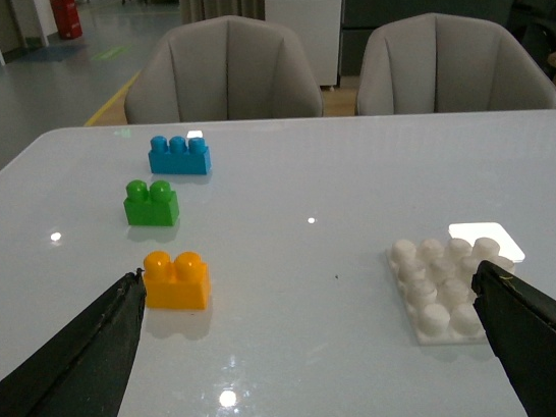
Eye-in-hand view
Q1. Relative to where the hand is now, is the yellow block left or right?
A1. Left.

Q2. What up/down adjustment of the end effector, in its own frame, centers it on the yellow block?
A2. Down by 22.1 cm.

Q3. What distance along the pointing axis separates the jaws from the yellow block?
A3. 22.7 cm.

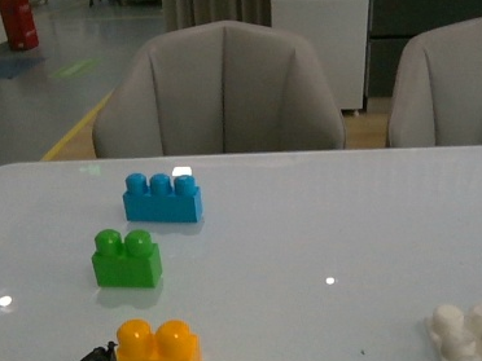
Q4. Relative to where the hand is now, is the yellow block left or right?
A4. Left.

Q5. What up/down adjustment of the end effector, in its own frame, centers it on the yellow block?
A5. Down by 22.2 cm.

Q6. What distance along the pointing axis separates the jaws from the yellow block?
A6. 22.7 cm.

